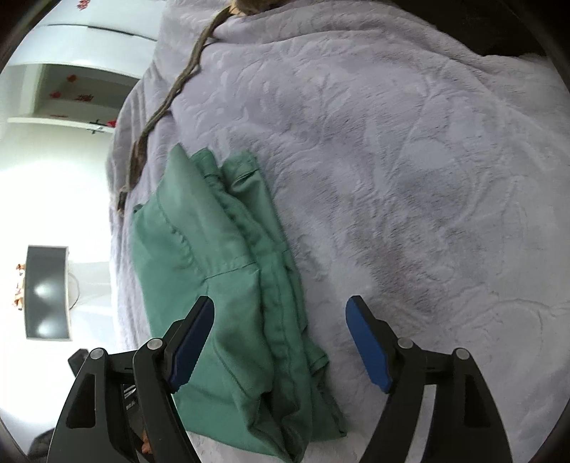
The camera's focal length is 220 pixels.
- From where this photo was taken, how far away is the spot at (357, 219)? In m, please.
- 0.126 m.
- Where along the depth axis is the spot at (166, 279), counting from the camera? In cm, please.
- 22.5 cm.
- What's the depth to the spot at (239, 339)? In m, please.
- 0.135 m.
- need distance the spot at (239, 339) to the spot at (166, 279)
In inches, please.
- 5.4 in.
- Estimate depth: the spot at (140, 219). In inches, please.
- 9.6 in.
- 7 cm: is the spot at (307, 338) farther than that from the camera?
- Yes.
